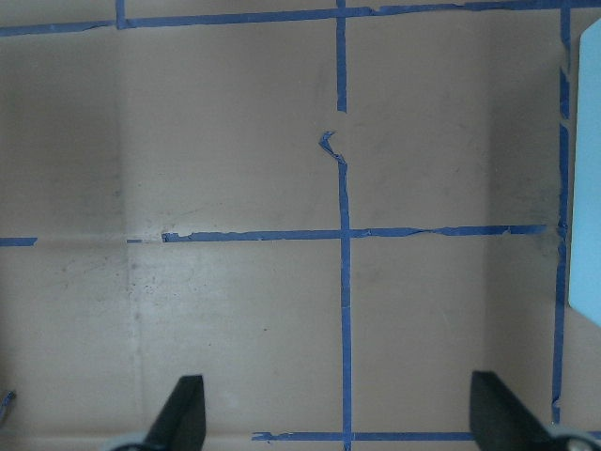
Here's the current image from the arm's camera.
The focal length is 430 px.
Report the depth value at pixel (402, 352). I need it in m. about 0.500 metres
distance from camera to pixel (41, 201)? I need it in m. about 0.502 metres
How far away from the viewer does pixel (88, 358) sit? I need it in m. about 0.518 metres
